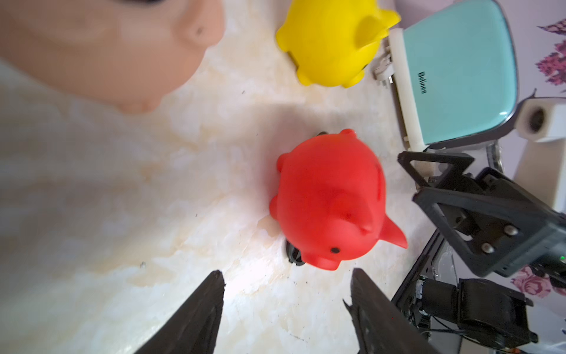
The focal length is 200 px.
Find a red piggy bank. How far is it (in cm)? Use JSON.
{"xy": [327, 207], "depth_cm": 14.9}
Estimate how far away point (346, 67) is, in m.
0.221
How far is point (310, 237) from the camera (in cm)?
15.8
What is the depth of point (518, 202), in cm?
15.6
